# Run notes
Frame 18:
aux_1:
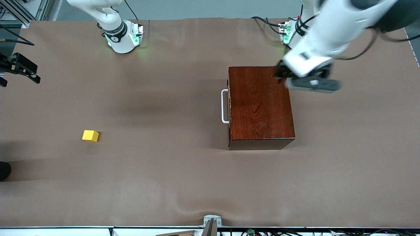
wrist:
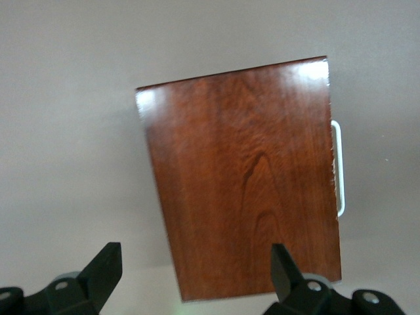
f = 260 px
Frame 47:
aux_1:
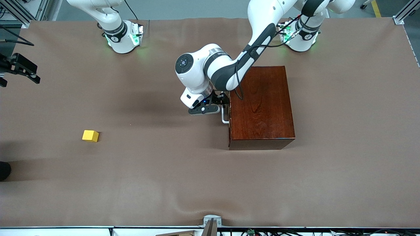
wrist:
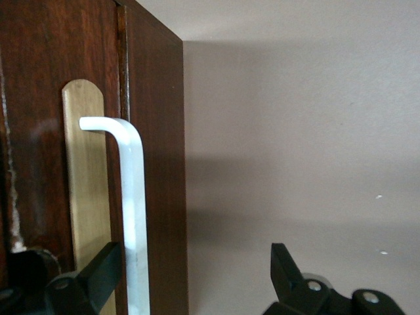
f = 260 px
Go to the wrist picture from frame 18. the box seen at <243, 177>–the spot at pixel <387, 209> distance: 43.8 centimeters
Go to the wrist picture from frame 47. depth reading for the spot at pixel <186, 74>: 28.0 centimeters
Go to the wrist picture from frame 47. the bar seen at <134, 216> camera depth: 13.5 centimeters
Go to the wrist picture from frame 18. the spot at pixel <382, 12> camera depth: 50.6 centimeters
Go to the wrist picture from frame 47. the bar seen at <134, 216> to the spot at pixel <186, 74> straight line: 19.1 centimeters
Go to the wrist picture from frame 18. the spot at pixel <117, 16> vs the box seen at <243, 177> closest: The box seen at <243, 177>
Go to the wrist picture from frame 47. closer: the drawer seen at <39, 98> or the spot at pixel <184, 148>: The drawer seen at <39, 98>
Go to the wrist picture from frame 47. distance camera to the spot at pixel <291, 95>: 25.1 centimeters
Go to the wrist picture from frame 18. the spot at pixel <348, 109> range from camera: 54.6 centimeters
